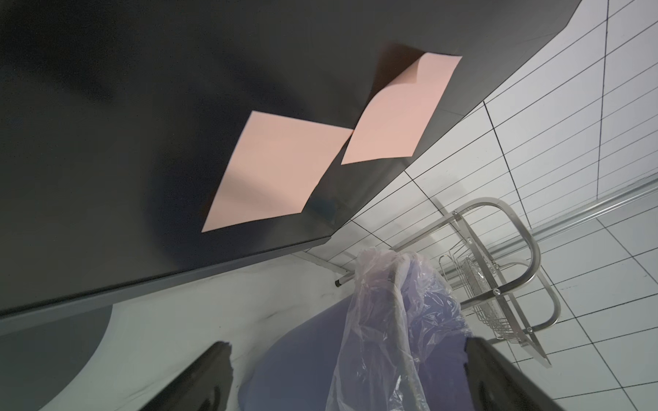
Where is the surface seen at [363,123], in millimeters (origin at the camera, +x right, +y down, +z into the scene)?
(22, -48, 156)

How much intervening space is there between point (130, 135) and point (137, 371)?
0.32m

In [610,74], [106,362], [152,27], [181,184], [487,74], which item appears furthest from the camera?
[610,74]

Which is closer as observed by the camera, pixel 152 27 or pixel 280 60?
pixel 152 27

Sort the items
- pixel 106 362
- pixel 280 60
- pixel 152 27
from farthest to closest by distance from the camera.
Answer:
pixel 106 362
pixel 280 60
pixel 152 27

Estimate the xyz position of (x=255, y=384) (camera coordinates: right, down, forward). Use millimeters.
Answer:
(-96, 220, 323)

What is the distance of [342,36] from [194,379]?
11.9 centimetres

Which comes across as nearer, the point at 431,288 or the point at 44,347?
the point at 44,347

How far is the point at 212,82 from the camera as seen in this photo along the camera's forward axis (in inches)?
3.16

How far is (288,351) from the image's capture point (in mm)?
314

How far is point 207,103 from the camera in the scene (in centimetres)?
8.5

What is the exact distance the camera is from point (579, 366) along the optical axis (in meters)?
0.55

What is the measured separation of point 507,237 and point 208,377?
0.84 meters

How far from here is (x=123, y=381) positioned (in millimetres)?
266

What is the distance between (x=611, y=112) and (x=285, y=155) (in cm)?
60.9

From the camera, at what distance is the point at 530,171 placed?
1.674ft

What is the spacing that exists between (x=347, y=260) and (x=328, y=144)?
55.7 centimetres

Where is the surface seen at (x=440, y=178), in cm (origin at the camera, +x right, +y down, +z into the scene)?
(22.6, -5.0, 49.3)

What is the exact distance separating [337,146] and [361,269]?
17.7 cm

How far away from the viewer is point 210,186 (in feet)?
0.39

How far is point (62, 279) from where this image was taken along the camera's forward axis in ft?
0.37

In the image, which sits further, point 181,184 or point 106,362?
point 106,362

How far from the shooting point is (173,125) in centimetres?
8.5
